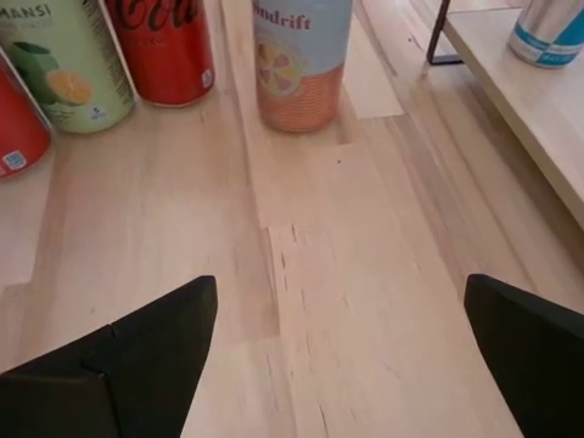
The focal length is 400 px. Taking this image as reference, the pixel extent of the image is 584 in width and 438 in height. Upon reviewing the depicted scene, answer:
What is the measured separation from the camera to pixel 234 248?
25.3 centimetres

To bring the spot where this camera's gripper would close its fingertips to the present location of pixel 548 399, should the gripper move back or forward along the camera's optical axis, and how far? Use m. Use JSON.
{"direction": "back", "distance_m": 0.035}

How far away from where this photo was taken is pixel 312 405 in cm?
20.1

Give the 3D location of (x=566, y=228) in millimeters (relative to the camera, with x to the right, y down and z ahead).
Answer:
(193, 6, 266)

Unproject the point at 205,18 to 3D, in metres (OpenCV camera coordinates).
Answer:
(-0.063, -0.145, 0.288)

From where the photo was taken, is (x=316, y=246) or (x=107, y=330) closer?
(x=107, y=330)

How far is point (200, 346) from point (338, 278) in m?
0.157

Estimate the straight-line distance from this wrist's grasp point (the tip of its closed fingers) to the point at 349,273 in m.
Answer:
0.138

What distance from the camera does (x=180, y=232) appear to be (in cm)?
25.9

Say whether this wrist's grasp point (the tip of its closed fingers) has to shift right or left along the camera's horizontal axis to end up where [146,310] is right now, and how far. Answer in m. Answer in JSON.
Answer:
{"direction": "left", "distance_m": 0.045}

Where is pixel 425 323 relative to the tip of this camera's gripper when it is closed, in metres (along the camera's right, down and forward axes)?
(0.063, 0.042, 0.119)

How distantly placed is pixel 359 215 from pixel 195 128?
5.79 inches

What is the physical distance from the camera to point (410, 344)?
0.220 m

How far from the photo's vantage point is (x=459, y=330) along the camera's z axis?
0.737ft

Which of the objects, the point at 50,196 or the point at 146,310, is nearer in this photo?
the point at 146,310

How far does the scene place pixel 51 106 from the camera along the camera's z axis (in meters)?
0.278

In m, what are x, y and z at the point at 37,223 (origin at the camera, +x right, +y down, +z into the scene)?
(-0.165, 0.003, 0.261)

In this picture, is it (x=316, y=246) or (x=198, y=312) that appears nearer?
(x=198, y=312)

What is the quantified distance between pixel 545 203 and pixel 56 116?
0.358m

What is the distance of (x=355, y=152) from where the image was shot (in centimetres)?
30.3

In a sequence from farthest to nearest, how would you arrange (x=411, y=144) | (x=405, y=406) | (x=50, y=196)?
(x=411, y=144), (x=50, y=196), (x=405, y=406)

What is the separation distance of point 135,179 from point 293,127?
12.1cm

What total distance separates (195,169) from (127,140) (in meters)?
0.061

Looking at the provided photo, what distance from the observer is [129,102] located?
310mm

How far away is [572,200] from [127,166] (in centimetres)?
29.7

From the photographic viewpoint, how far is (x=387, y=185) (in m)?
0.286

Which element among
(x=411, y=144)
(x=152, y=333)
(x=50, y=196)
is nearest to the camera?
(x=152, y=333)
